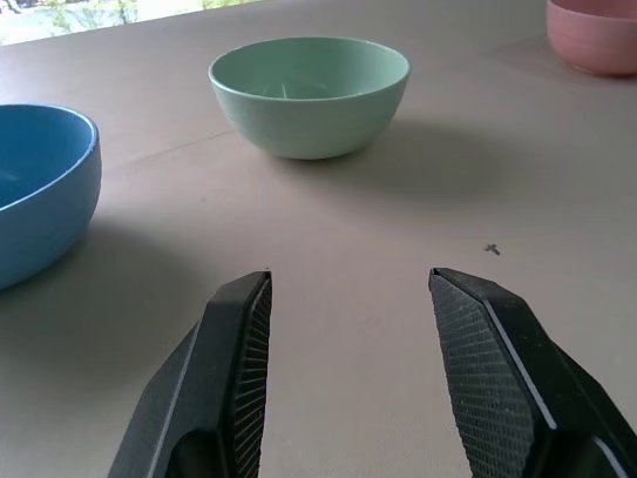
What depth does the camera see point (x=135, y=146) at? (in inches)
14.0 in
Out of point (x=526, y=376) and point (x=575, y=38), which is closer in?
Point (x=526, y=376)
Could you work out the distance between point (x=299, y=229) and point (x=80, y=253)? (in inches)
4.9 in
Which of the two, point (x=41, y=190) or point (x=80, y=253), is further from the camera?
Point (x=80, y=253)
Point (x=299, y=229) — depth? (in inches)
10.6 in
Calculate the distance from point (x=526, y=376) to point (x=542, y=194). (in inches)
10.2 in
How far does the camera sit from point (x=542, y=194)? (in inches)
11.5 in
